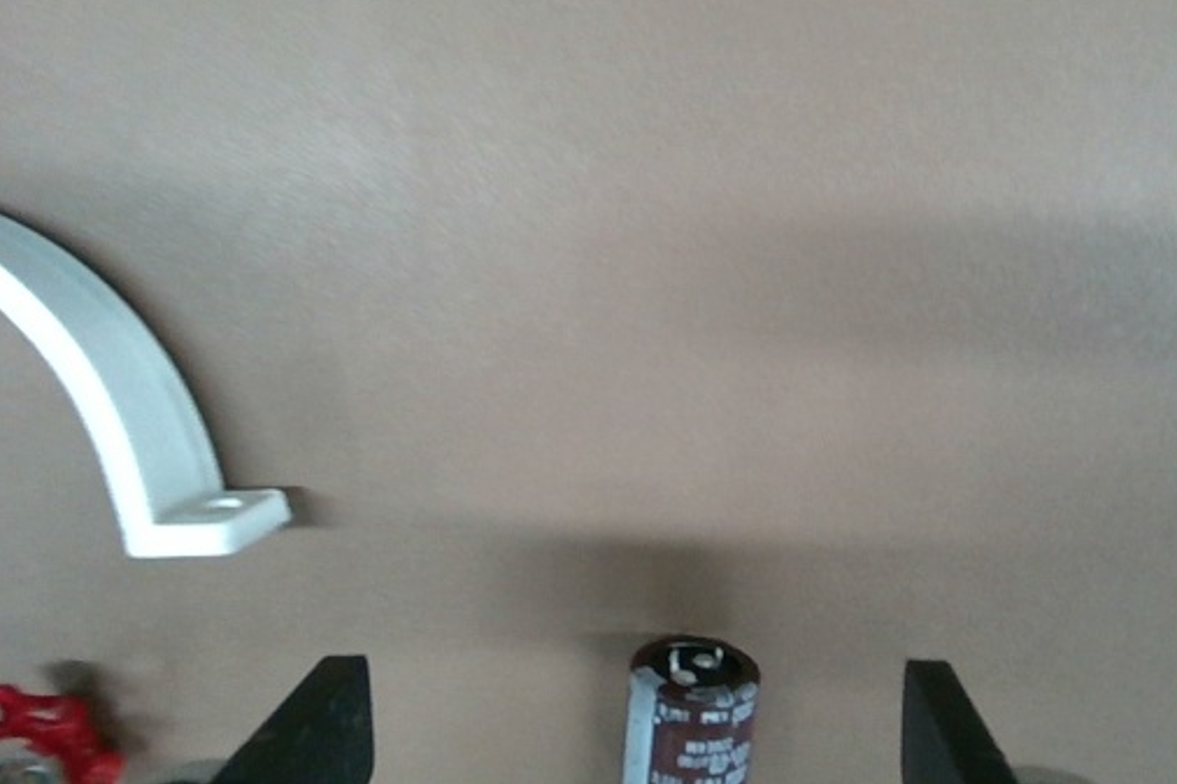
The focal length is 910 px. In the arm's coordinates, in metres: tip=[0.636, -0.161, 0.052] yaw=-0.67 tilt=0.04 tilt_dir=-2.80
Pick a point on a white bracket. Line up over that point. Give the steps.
White bracket: pixel (105, 385)
Spot straight below the gripper: (656, 592)
Offset right in the image ≈ -0.117 m
Offset up in the image ≈ 0.056 m
Image right, in the arm's axes = (cos(yaw), sin(yaw)) = (cos(-0.67), sin(-0.67)) = (0.784, -0.621)
Image up, in the arm's axes = (-sin(yaw), cos(yaw)) = (0.621, 0.784)
Move = offset right × image right + offset up × image up = -0.117 × (0.784, -0.621) + 0.056 × (0.621, 0.784) = (-0.057, 0.117) m
Goal = tip + move = (0.636, -0.161) + (-0.057, 0.117) = (0.579, -0.044) m
Distance to move = √((-0.057)² + 0.117²) = 0.130 m
Lined up before the move (within 0.02 m)? 0.130 ≥ 0.02, so no
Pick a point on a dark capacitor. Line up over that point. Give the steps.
Dark capacitor: pixel (692, 759)
Spot straight below the gripper: (656, 592)
Offset right in the image ≈ 0.008 m
Offset up in the image ≈ -0.027 m
Image right, in the arm's axes = (cos(yaw), sin(yaw)) = (cos(-0.67), sin(-0.67)) = (0.784, -0.621)
Image up, in the arm's axes = (-sin(yaw), cos(yaw)) = (0.621, 0.784)
Move = offset right × image right + offset up × image up = 0.008 × (0.784, -0.621) + (-0.027) × (0.621, 0.784) = (-0.010, -0.026) m
Goal = tip + move = (0.636, -0.161) + (-0.010, -0.026) = (0.626, -0.187) m
Distance to move = √((-0.010)² + (-0.026)²) = 0.028 m
Lined up before the move (within 0.02 m)? 0.028 ≥ 0.02, so no
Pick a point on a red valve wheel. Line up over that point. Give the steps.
Red valve wheel: pixel (24, 754)
Spot straight below the gripper: (656, 592)
Offset right in the image ≈ -0.148 m
Offset up in the image ≈ -0.031 m
Image right, in the arm's axes = (cos(yaw), sin(yaw)) = (cos(-0.67), sin(-0.67)) = (0.784, -0.621)
Image up, in the arm's axes = (-sin(yaw), cos(yaw)) = (0.621, 0.784)
Move = offset right × image right + offset up × image up = -0.148 × (0.784, -0.621) + (-0.031) × (0.621, 0.784) = (-0.135, 0.068) m
Goal = tip + move = (0.636, -0.161) + (-0.135, 0.068) = (0.501, -0.093) m
Distance to move = √((-0.135)² + 0.068²) = 0.151 m
Lined up before the move (within 0.02 m)? 0.151 ≥ 0.02, so no
